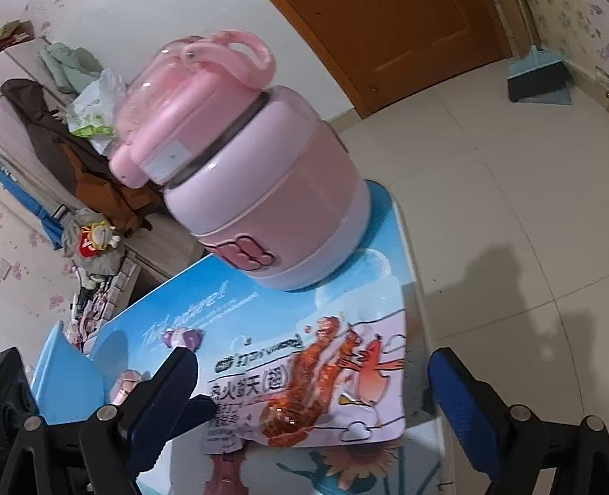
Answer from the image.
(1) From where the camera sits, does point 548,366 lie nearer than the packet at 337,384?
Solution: no
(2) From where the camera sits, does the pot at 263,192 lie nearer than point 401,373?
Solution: no
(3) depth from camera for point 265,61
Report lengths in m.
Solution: approximately 0.131 meters
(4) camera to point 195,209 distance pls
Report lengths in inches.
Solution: approximately 5.7 inches
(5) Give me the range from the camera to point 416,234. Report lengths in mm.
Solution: approximately 859 millimeters
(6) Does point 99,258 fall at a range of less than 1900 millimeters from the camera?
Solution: yes
